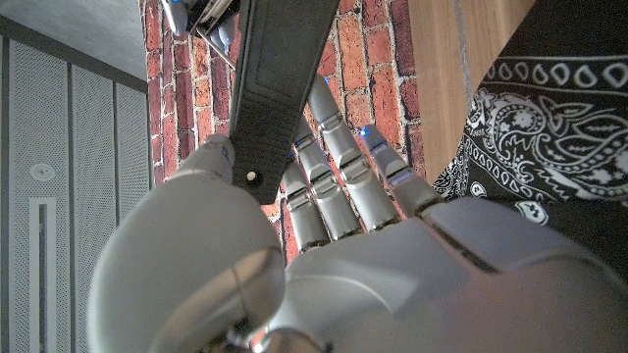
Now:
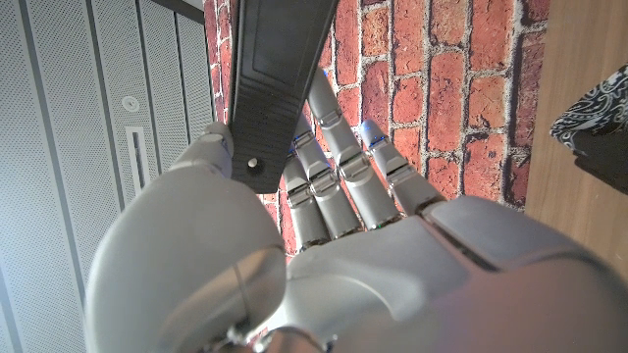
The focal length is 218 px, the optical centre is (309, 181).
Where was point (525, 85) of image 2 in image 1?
[415, 159]
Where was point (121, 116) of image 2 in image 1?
[26, 185]
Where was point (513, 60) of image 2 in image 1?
[404, 142]
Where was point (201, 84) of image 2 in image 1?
[138, 151]
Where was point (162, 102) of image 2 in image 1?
[87, 170]
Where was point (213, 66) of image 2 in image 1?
[154, 136]
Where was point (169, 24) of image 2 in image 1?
[105, 94]
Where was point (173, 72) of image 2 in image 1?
[105, 139]
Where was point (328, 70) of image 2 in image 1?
hidden
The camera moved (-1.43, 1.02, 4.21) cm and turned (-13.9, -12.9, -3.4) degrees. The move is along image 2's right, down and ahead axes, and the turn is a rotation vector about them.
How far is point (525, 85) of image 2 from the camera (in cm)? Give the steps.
Match in image 1: (415, 159)
Lens distortion: small, but non-square pixels can throw off triangulation
Estimated depth ≈ 38.9 cm
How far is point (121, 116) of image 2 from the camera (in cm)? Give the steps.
Match in image 1: (26, 185)
Lens distortion: small
Corrected for the turn = (26, 185) rotated by (13.9, 12.9, 3.4) degrees = (125, 123)
Shift in y = 123 − 116 = 7 px, too small to triangulate
Estimated depth ≈ 110.4 cm
